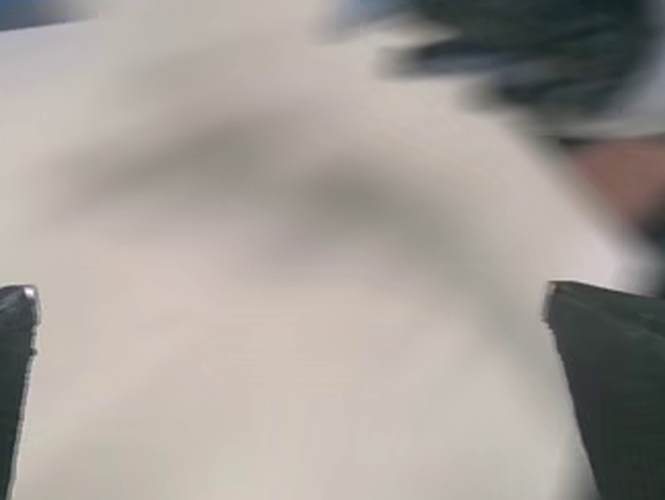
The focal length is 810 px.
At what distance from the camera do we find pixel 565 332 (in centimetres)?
10.4

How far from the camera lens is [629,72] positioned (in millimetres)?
268

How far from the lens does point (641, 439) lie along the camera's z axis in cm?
8.4

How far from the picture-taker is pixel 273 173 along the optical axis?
328 millimetres

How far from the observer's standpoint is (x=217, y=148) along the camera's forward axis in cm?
31.4

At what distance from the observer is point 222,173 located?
30.6cm

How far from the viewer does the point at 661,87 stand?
277 millimetres
